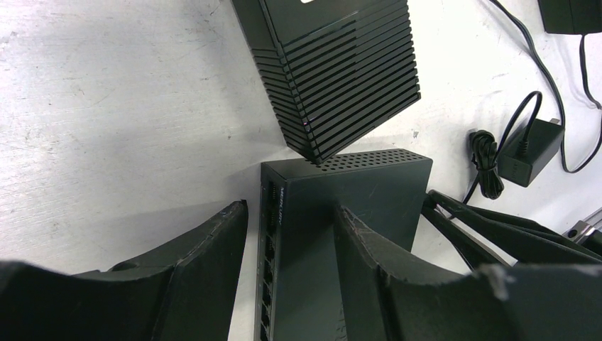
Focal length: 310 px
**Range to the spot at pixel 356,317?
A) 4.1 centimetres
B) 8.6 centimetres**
B

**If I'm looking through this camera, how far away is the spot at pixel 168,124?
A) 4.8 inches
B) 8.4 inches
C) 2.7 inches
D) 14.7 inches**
A

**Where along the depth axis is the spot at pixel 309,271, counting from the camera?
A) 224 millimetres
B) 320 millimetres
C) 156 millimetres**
C

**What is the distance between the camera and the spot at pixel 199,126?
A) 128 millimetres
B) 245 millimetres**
A

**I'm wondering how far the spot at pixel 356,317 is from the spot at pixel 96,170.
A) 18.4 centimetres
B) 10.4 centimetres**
B

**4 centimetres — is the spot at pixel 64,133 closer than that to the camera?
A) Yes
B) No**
B

